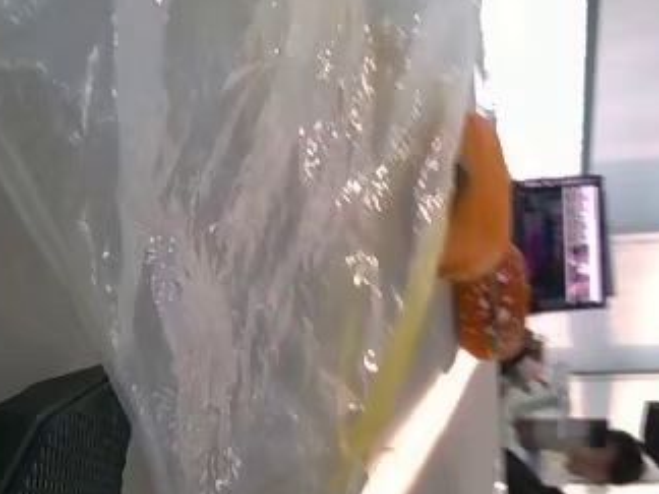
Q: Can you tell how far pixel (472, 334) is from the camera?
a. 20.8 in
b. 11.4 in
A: a. 20.8 in
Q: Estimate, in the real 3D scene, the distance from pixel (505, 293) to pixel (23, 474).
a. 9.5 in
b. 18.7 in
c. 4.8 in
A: b. 18.7 in
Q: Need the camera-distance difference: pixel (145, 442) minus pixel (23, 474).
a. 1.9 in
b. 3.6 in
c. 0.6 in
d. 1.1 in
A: d. 1.1 in
